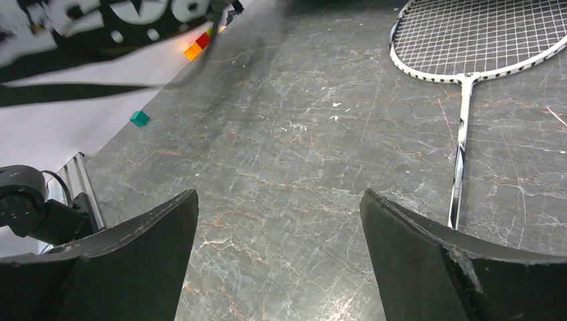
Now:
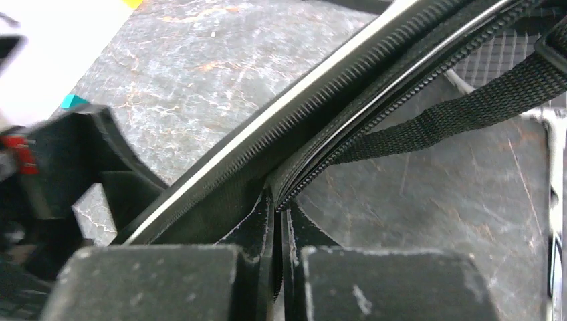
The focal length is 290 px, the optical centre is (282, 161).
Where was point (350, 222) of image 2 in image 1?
[323, 163]
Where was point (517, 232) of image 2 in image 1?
[440, 152]
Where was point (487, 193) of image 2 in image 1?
[421, 132]
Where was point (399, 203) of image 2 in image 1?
[359, 146]
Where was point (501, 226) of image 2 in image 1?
[429, 150]
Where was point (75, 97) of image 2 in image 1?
[141, 112]
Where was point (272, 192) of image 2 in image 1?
moved
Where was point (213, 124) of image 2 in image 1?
[235, 118]
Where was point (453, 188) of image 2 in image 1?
[398, 132]
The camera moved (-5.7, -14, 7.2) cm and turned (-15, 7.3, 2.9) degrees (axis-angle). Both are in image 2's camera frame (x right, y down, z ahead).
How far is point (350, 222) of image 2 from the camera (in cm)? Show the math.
In image 1: (323, 163)
Lens distortion: small
Corrected for the turn = (323, 163) rotated by (15, -7.3, -2.9) degrees = (284, 85)
Shift in y = 85 - 222 = -137 px
Pixels from centre = 85 - 161 = -76 px
Depth = (focal length · move down - pixels from centre · move ahead) / shift = (290 · (-14) - (-76) · 7.2) / (-137) = (-4060 - (-547.2)) / (-137) = -3512.8 / (-137) = 25.6 cm
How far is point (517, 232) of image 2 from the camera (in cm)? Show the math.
In image 1: (440, 152)
Lens distortion: small
Corrected for the turn = (440, 152) rotated by (15, -7.3, -2.9) degrees = (398, 69)
Shift in y = 69 - 232 = -163 px
Pixels from centre = 69 - 161 = -92 px
Depth = (focal length · move down - pixels from centre · move ahead) / shift = (290 · (-14) - (-92) · 7.2) / (-163) = (-4060 - (-662.4)) / (-163) = -3397.6 / (-163) = 20.8 cm
